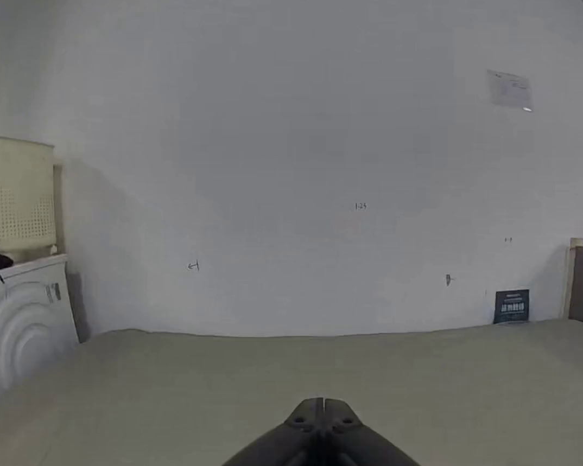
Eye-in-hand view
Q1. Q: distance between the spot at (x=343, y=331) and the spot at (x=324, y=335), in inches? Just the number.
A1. 3.0

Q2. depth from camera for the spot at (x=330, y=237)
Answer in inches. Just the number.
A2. 43.0

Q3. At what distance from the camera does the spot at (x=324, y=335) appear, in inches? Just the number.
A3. 43.7

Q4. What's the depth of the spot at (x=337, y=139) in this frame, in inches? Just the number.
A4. 42.4

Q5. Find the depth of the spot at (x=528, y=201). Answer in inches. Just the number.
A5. 39.3

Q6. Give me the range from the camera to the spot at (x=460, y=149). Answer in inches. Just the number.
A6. 40.5

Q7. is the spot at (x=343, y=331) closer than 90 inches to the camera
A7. Yes.

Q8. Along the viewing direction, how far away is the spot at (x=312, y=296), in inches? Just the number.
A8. 43.5

